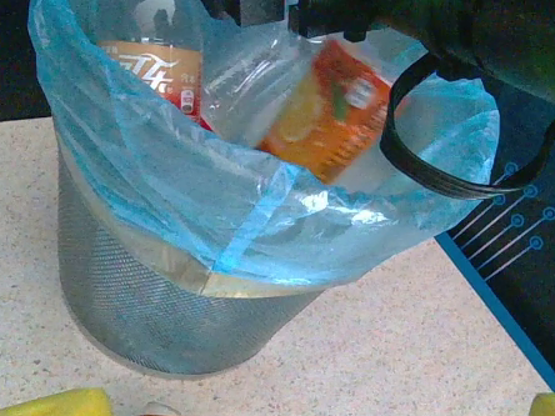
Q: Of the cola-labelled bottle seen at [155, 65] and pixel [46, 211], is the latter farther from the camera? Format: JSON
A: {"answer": true}
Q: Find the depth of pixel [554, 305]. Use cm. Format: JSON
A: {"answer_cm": 59}
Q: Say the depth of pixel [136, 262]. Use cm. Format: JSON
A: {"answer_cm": 28}
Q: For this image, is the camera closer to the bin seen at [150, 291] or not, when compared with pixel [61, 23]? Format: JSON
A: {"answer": false}
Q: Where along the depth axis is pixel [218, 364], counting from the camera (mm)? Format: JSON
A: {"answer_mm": 400}
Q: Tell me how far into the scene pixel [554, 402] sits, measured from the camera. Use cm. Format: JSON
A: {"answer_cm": 8}
